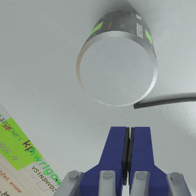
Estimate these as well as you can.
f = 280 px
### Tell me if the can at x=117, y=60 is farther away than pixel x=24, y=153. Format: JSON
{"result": false}

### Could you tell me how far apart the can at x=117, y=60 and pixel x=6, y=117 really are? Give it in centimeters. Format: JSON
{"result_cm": 23.7}

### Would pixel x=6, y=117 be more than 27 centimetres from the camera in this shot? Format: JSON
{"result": true}

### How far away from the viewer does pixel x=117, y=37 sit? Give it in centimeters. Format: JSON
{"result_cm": 23.1}

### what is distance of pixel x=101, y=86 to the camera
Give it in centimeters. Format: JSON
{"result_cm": 25.4}

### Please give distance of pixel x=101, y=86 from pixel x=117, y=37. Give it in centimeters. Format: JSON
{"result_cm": 4.8}

